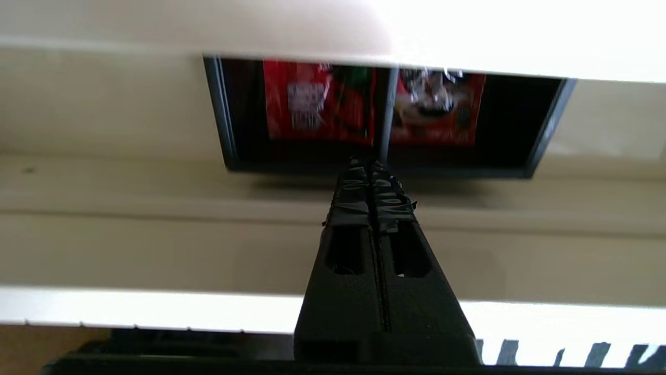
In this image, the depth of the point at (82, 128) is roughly 9 inches.
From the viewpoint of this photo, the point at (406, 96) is 9 inches away.
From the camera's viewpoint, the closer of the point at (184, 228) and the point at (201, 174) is the point at (184, 228).
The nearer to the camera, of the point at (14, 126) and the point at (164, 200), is the point at (164, 200).
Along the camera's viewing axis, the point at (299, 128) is 9 inches out.
